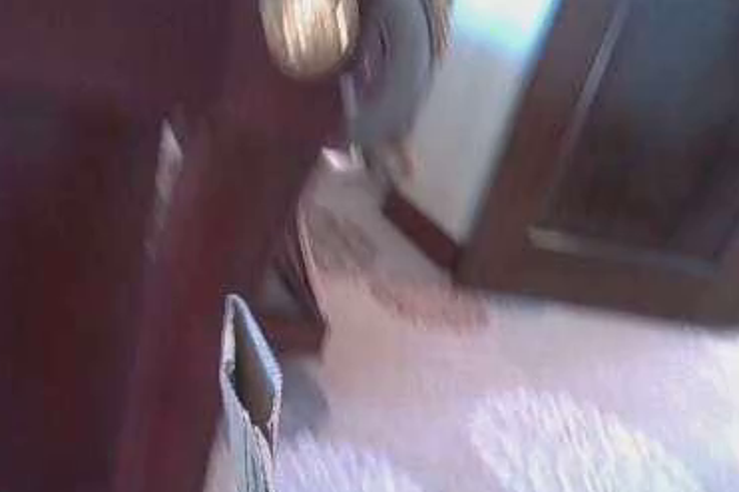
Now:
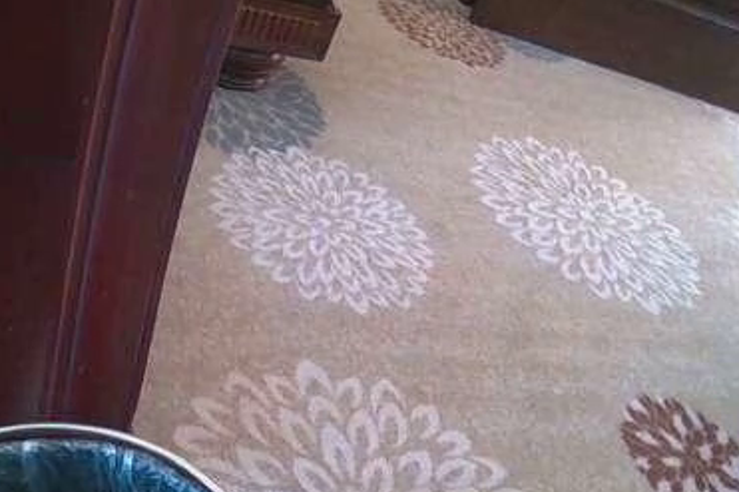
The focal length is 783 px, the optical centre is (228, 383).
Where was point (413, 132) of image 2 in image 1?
[411, 403]
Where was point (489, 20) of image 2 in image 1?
[470, 282]
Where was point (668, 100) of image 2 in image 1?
[649, 331]
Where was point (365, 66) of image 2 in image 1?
[361, 346]
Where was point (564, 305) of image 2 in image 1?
out of view
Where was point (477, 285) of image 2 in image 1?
out of view
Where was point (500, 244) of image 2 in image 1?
out of view
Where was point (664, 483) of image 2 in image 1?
out of view
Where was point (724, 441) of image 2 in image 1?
out of view
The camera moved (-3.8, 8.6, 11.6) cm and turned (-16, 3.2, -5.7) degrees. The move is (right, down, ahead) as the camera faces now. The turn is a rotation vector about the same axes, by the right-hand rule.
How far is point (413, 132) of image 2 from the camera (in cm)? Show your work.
In image 1: (411, 403)
Lens distortion: small
Corrected for the turn = (411, 403) rotated by (16, -3.2, 5.7) degrees = (378, 198)
Disparity in y = 198 - 132 = 66 px
Pixels from centre = 198 - 383 = -185 px
Depth = (focal length · move down - pixels from centre · move ahead) / disparity = (783 · 8.6 - (-185) · 11.6) / 66 = (6733.8 - (-2146)) / 66 = 8879.8 / 66 = 134.5 cm
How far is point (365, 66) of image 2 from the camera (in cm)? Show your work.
In image 1: (361, 346)
Lens distortion: small
Corrected for the turn = (361, 346) rotated by (16, -3.2, 5.7) degrees = (336, 132)
Disparity in y = 132 - 66 = 66 px
Pixels from centre = 132 - 383 = -251 px
Depth = (focal length · move down - pixels from centre · move ahead) / disparity = (783 · 8.6 - (-251) · 11.6) / 66 = (6733.8 - (-2911.6)) / 66 = 9645.4 / 66 = 146.1 cm
